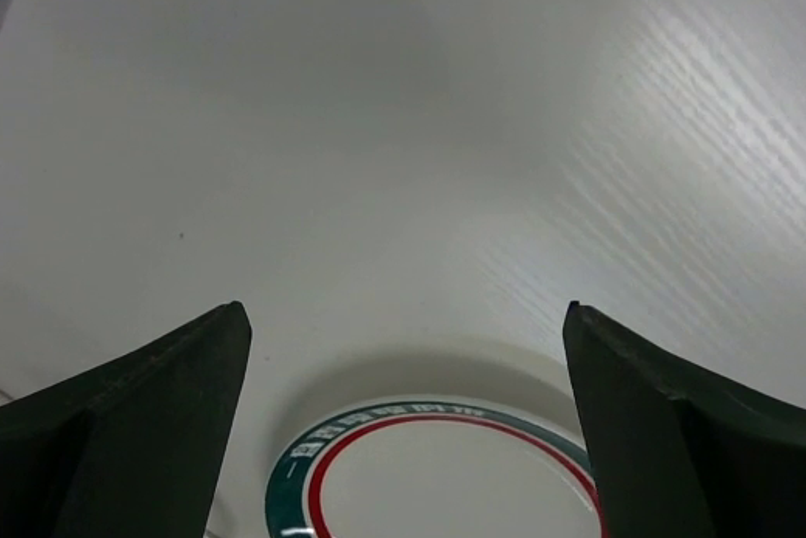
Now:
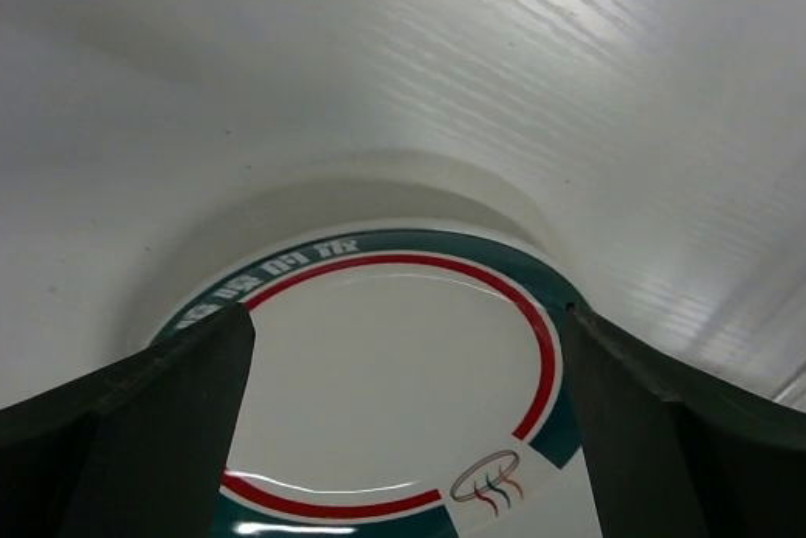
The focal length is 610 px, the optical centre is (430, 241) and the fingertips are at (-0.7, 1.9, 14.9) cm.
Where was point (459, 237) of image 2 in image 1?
[561, 439]
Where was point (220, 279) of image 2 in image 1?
[380, 404]
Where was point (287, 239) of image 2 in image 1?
[437, 395]
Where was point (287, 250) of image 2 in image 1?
[434, 402]
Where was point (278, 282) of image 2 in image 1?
[416, 415]
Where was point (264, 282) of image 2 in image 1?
[407, 412]
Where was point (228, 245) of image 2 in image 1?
[393, 381]
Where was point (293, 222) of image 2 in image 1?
[446, 384]
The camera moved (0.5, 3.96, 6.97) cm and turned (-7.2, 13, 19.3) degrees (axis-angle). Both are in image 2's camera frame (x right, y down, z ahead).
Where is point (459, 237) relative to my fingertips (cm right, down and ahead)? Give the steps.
In image 1: (561, 439)
Lens distortion: small
Without the rotation = (561, 439) rotated by (7.2, -13, -19.3) degrees = (463, 325)
Shift in y = 325 − 237 = 88 px
Pixels from centre = 325 − 241 = 84 px
Depth = (focal length × move down − pixels from centre × move ahead) ÷ shift = (610 × 3.96 − 84 × 6.97) ÷ 88 = (2415.6 − 585.48) ÷ 88 = 1830.12 ÷ 88 = 20.8 cm
Right of the camera = (x − centre x) × depth ÷ focal length = (459 − 430) × 20.8 ÷ 610 = 1.0 cm
Down from the camera = (y − centre y) × depth ÷ focal length = (237 − 241) × 20.8 ÷ 610 = -0.1 cm
From the fingertips = (right, down, depth) − fingertips = (1.0, -0.1, 20.8) − (-0.7, 1.9, 14.9) = (1.7, -2.0, 5.9) cm
Between the fingers? no
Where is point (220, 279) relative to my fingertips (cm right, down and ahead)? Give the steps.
In image 1: (380, 404)
Lens distortion: small
Without the rotation = (380, 404) rotated by (7.2, -13, -19.3) degrees = (287, 360)
Shift in y = 360 − 279 = 81 px
Pixels from centre = 360 − 241 = 119 px
Depth = (focal length × move down − pixels from centre × move ahead) ÷ shift = (610 × 3.96 − 119 × 6.97) ÷ 81 = (2415.6 − 829.43) ÷ 81 = 1586.17 ÷ 81 = 19.6 cm
Right of the camera = (x − centre x) × depth ÷ focal length = (220 − 430) × 19.6 ÷ 610 = -6.7 cm
Down from the camera = (y − centre y) × depth ÷ focal length = (279 − 241) × 19.6 ÷ 610 = 1.2 cm
From the fingertips = (right, down, depth) − fingertips = (-6.7, 1.2, 19.6) − (-0.7, 1.9, 14.9) = (-6.0, -0.7, 4.7) cm
Between the fingers? no
